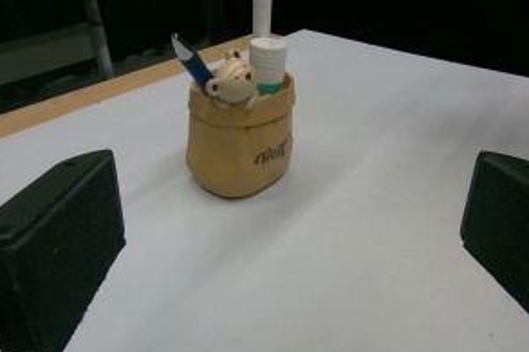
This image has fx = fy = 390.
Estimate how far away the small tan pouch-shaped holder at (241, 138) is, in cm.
29.2
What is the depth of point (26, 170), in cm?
32.6
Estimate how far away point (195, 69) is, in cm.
23.7
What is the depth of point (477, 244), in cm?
9.5
